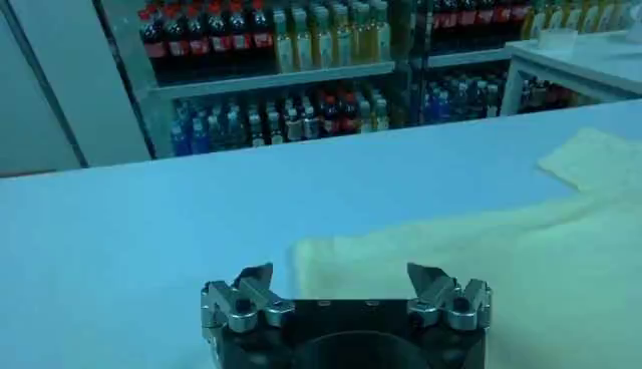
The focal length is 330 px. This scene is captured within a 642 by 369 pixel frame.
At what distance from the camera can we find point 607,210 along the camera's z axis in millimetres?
392

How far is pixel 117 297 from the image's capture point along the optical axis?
0.312m

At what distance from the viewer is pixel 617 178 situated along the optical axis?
1.476ft
